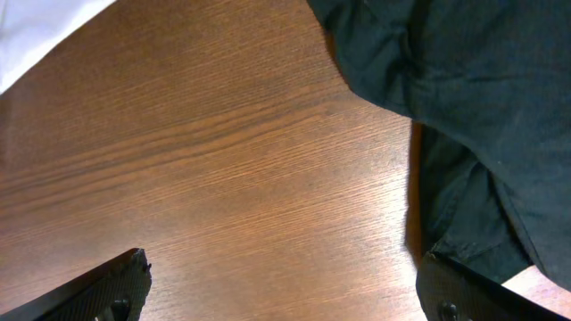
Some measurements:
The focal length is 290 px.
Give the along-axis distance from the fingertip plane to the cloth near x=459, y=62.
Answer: 0.145m
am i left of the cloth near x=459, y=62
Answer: yes
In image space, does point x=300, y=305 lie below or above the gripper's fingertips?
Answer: below
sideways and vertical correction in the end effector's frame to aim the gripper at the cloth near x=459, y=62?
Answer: right: 0.125m and up: 0.049m
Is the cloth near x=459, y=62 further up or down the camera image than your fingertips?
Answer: up
